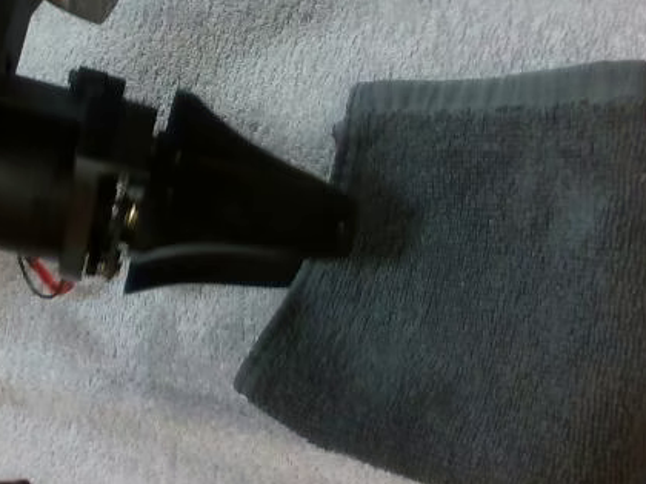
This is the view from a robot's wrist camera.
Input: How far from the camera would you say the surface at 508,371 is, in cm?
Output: 33.2 cm
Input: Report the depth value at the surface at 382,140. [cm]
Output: 37.7 cm
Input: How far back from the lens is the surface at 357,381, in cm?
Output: 35.4 cm
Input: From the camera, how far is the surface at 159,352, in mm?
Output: 411 mm
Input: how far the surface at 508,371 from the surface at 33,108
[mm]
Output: 183 mm
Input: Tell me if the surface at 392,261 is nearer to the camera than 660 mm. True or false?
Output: True
